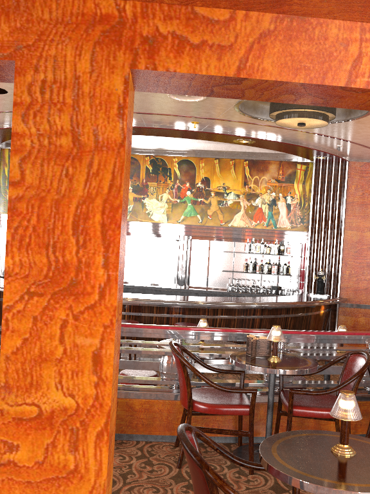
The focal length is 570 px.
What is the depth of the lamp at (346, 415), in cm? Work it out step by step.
Endpoints: (345, 390), (347, 458)
True span ≈ 28.2 cm
Span in pixels = √((347 - 345)² + (458 - 390)²) = 68 px
Distance from the camera = focal length × true span / span in pixels = 570 × 28.2 / 68 = 236.4 cm
